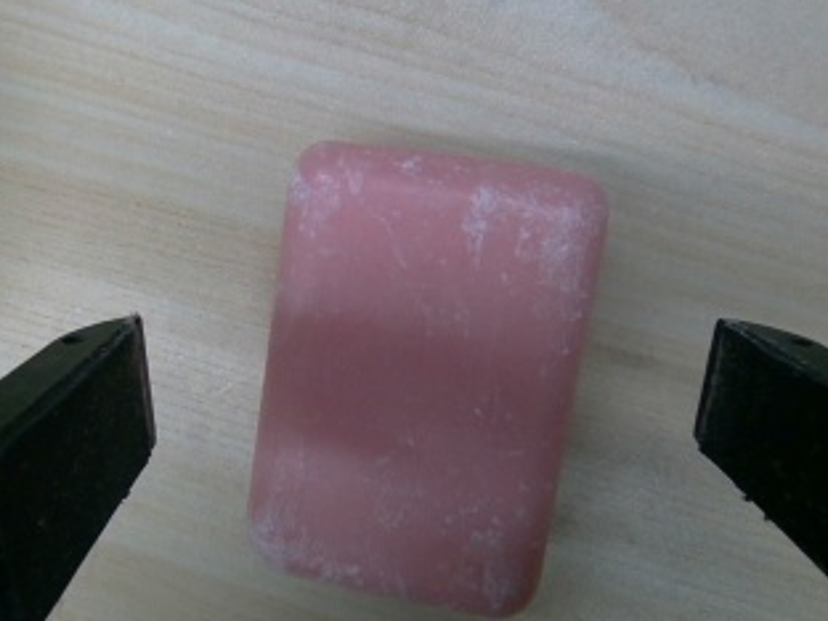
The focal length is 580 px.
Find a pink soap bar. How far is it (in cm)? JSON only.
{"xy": [441, 245], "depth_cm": 9.0}
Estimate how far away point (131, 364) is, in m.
0.08
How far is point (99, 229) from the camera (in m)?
0.13
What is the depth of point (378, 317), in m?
0.09
